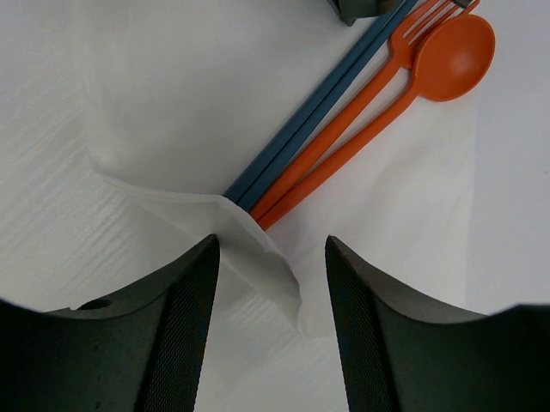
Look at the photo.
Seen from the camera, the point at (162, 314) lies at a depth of 80 millimetres.
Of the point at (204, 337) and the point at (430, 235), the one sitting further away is the point at (430, 235).
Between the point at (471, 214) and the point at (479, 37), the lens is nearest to the point at (479, 37).
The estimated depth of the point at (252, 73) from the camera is 158 millimetres.
